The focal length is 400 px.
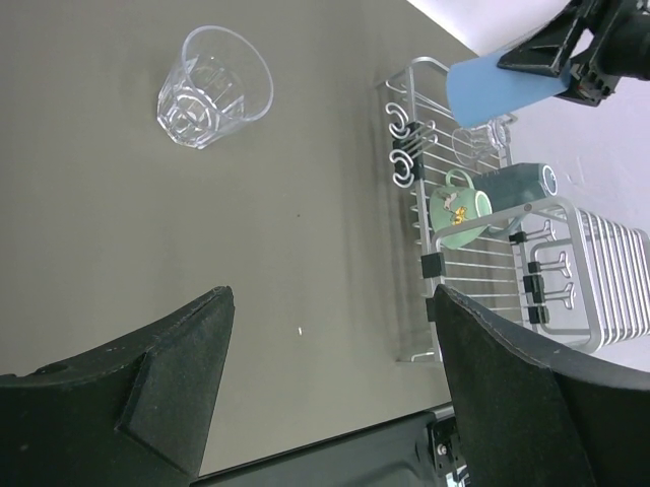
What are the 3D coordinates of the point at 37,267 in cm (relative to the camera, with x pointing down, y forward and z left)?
(1.7, 29.2, 21.8)

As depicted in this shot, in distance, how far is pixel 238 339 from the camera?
38.6 cm

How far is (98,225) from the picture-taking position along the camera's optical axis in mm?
323

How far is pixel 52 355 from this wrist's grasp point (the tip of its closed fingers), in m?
0.256

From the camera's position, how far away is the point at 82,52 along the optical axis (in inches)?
13.38

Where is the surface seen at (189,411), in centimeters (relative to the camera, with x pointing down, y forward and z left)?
(4.5, 10.5, 3.8)

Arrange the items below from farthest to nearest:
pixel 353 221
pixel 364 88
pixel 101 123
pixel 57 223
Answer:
1. pixel 364 88
2. pixel 353 221
3. pixel 101 123
4. pixel 57 223

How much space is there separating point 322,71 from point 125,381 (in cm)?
53.3

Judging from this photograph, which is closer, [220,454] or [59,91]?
[59,91]

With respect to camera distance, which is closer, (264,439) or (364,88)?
(264,439)

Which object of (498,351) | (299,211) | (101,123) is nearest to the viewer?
(498,351)

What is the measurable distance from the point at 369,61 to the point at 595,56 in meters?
0.314

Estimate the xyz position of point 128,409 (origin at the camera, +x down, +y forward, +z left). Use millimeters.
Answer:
(31, 75, 38)

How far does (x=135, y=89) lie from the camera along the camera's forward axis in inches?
14.34

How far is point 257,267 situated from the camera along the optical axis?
0.416 meters

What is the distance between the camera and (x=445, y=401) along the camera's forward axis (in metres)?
0.585

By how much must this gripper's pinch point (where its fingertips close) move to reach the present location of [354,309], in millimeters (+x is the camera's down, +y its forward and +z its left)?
(63, 347, -30)

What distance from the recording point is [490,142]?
62.2 cm

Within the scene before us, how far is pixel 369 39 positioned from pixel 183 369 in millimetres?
641

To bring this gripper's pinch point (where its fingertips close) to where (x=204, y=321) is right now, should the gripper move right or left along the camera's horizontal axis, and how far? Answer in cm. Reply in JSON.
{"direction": "left", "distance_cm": 3.8}

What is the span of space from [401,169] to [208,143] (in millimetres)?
242

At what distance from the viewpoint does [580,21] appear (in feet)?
1.315

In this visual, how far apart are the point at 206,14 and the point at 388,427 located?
0.531 meters

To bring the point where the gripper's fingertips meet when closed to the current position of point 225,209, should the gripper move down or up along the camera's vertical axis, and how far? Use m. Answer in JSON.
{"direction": "up", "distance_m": 0.054}

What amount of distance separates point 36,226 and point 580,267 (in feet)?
1.526

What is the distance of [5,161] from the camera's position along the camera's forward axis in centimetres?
29.1

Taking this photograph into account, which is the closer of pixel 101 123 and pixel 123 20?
pixel 101 123
